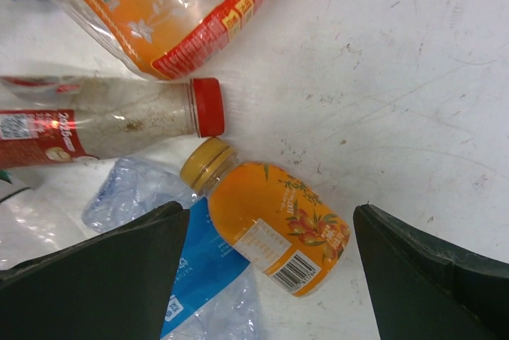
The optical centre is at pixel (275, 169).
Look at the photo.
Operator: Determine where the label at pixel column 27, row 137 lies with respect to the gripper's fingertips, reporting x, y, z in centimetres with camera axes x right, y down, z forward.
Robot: (-13.2, -3.5, 1.5)
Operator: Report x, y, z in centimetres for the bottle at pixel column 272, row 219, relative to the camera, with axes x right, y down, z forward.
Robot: (-0.2, 3.0, 18.6)
